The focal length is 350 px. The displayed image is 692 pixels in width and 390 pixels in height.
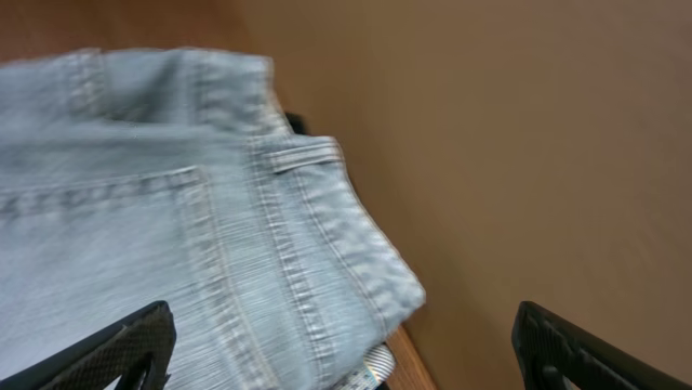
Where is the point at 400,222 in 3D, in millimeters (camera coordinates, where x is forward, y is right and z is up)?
(265, 41, -20)

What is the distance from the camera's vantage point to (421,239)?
0.254 metres

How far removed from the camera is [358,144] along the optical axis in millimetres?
276

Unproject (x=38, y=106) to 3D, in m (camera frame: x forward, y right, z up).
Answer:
(0.159, -0.141, 0.041)

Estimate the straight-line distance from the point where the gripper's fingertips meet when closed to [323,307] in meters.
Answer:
0.096

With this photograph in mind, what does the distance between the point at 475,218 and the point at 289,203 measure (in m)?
0.116

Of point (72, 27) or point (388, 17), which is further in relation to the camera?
point (72, 27)

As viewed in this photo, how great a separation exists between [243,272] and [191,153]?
0.075 m

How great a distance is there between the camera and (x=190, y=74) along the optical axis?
20.4 cm

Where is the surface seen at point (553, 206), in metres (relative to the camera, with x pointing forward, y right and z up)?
(0.180, 0.106, -0.005)

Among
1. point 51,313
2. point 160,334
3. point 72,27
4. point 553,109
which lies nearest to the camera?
point 160,334

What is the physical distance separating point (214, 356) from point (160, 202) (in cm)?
8.3

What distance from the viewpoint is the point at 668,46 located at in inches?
5.23

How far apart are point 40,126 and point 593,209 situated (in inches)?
10.24

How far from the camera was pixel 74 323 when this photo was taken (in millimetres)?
143

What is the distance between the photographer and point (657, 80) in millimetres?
137

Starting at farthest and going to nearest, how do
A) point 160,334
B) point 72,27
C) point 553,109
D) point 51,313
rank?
point 72,27 > point 553,109 > point 51,313 > point 160,334

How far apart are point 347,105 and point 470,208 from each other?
0.123 m

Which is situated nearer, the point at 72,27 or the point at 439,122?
the point at 439,122

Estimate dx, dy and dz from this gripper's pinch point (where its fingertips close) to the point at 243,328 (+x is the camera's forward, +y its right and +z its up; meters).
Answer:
(0.074, -0.049, -0.031)

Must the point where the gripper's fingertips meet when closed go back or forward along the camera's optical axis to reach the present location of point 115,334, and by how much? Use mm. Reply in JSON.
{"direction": "back", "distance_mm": 23}

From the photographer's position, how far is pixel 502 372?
232 mm

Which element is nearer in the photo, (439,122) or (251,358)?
(251,358)

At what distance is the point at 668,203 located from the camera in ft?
0.473

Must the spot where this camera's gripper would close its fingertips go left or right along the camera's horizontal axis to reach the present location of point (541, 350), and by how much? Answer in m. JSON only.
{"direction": "right", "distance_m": 0.047}

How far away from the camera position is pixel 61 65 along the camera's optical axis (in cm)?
16.8

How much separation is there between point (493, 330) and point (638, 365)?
183mm
